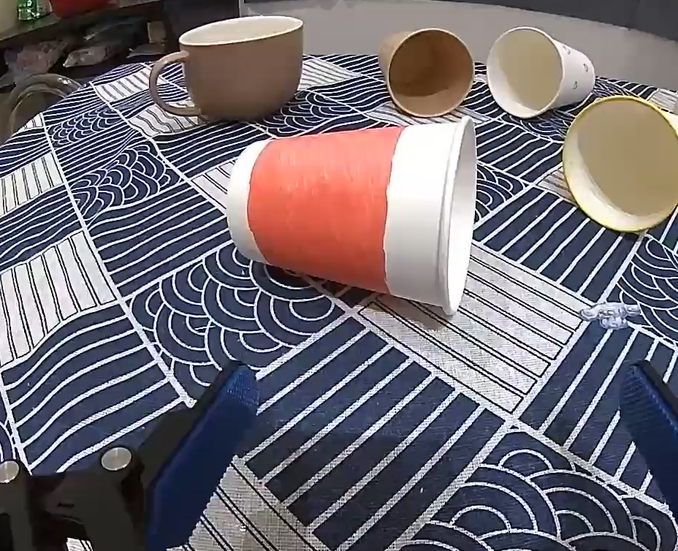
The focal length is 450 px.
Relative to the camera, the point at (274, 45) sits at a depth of 28.8 cm.
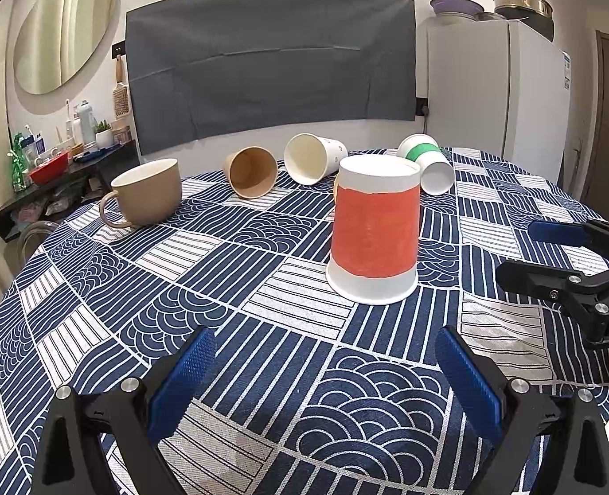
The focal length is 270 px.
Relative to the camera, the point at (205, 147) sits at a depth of 93.9 cm.
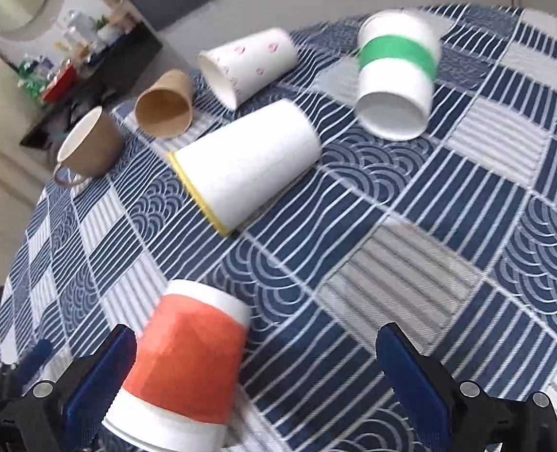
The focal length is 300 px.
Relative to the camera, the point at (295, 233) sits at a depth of 20.7 cm.
